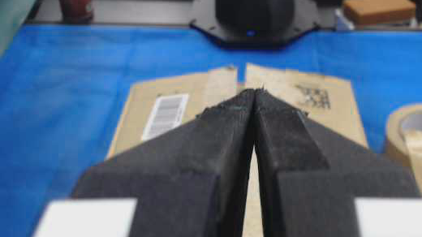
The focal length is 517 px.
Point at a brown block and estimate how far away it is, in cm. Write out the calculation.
Pixel: (376, 8)
Opposite edges: (344, 13), (415, 5)
Apparent size = √((415 − 344)² + (13 − 5)²) = 71 px
Actual size ≈ 11.5 cm
Distance from the camera = focal length × actual size / apparent size = 517 × 11.5 / 71 = 83.7 cm
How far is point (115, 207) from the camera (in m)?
0.068
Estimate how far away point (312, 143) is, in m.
0.093
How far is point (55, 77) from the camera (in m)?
0.666
